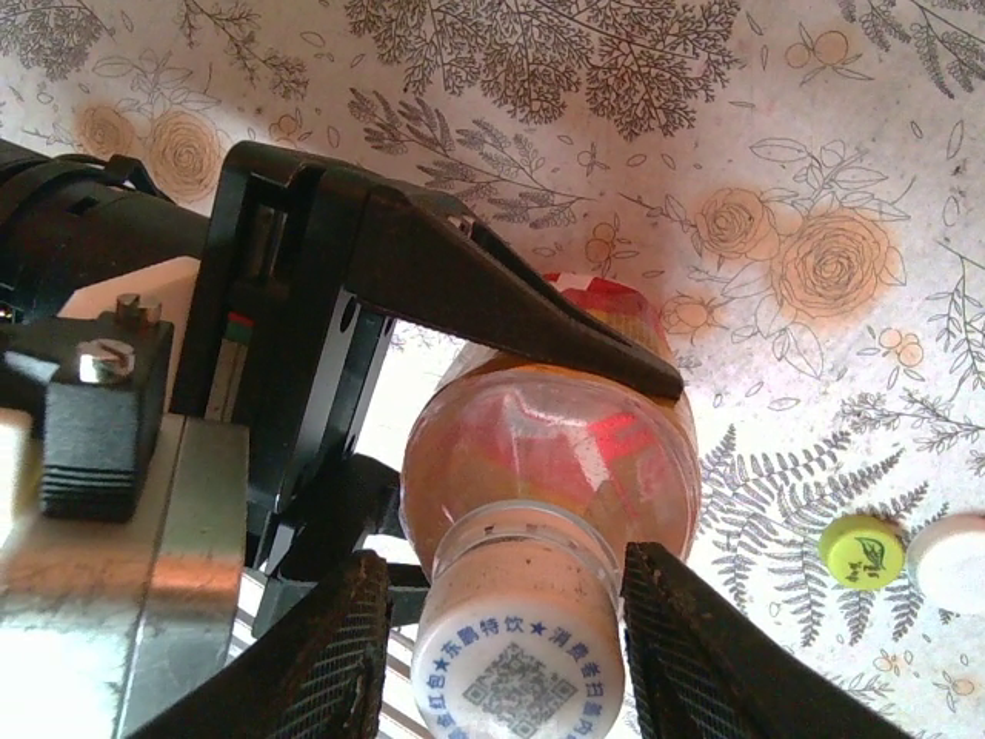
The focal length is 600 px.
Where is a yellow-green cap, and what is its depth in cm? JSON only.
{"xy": [864, 555], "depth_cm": 24.5}
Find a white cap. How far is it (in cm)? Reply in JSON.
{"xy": [517, 658], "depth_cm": 7.7}
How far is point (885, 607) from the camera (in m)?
0.26
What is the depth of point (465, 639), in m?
0.08
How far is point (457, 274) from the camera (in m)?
0.11
